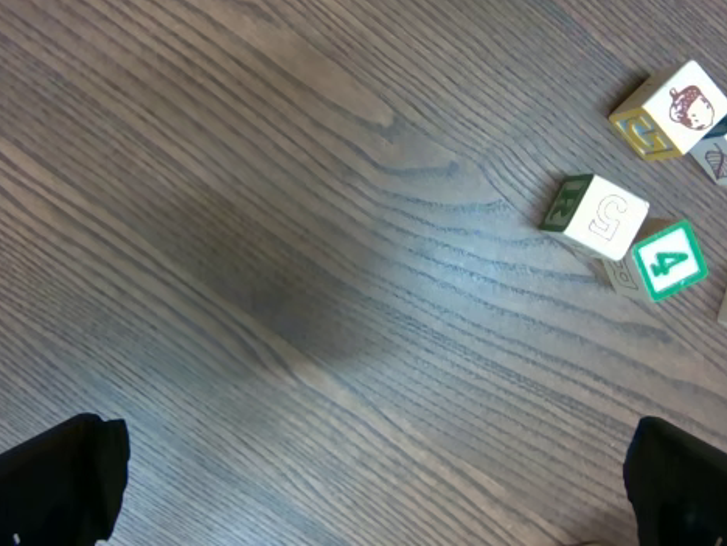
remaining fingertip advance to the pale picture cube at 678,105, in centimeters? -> Looks like 16.1cm.
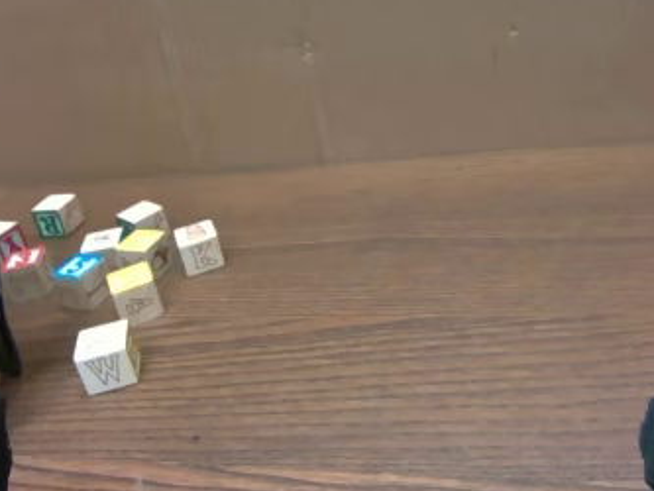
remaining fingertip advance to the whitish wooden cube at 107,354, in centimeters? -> Looks like 23.0cm.
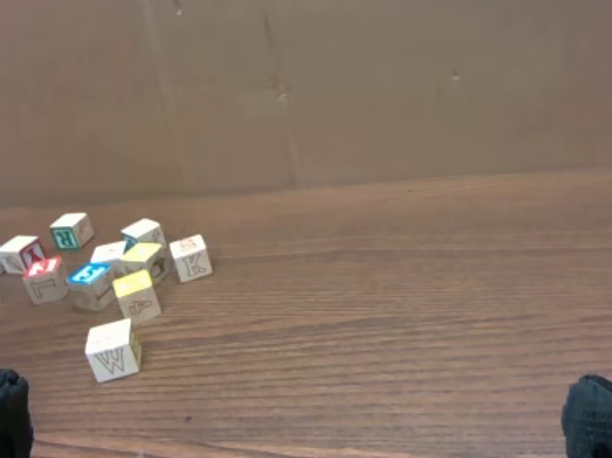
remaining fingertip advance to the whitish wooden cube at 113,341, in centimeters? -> Looks like 23.6cm.
